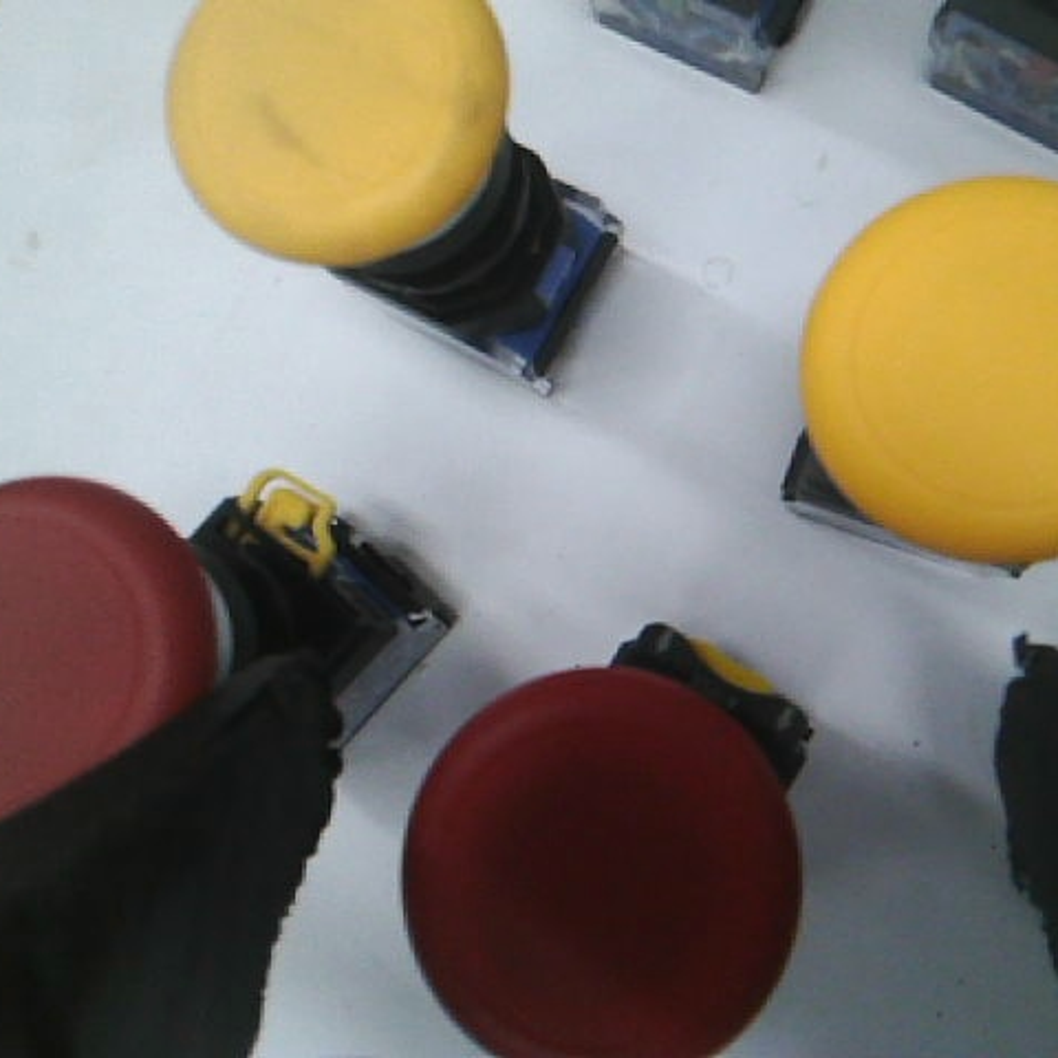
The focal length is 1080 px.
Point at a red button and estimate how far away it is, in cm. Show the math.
Position in the image: (600, 869)
Opposite edges: (406, 862), (799, 862)
Apparent size = 799 - 406 = 393 px
Physical size ≈ 3.8 cm
Distance = focal length * physical size / apparent size = 1080 * 3.8 / 393 = 10.4 cm
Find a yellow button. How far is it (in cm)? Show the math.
Position in the image: (1003, 369)
Opposite edges: (1005, 177), (1005, 563)
Apparent size = 563 - 177 = 386 px
Physical size ≈ 3.7 cm
Distance = focal length * physical size / apparent size = 1080 * 3.7 / 386 = 10.4 cm
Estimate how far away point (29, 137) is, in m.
0.20
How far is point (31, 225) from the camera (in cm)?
20.0
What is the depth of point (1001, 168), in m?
0.18
